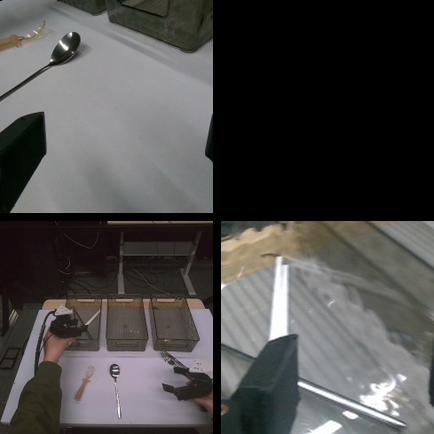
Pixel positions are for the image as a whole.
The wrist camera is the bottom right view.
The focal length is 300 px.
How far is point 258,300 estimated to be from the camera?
259 millimetres

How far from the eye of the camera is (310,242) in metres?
0.242

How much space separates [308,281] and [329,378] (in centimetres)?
9.8

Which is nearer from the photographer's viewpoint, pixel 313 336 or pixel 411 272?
pixel 411 272

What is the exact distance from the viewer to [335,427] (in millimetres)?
188

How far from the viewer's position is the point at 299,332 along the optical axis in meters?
0.237

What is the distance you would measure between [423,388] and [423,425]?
0.028m

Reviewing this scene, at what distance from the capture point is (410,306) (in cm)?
16.7

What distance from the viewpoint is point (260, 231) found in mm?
275

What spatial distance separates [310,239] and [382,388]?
12.9 centimetres

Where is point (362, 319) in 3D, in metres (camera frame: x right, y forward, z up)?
(0.026, 0.217, 0.005)

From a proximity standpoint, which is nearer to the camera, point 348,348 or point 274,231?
point 348,348

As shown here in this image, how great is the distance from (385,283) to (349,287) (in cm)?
4.1

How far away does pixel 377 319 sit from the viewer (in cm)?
20.0

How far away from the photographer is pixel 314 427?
188 mm

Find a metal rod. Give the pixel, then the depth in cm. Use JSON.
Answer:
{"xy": [356, 408], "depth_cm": 19.7}

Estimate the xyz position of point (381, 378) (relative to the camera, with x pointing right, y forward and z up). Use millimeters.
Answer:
(39, 213, -37)

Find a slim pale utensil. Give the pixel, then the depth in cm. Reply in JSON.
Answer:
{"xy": [278, 300], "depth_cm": 25.8}

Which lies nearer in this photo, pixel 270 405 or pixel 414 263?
pixel 270 405
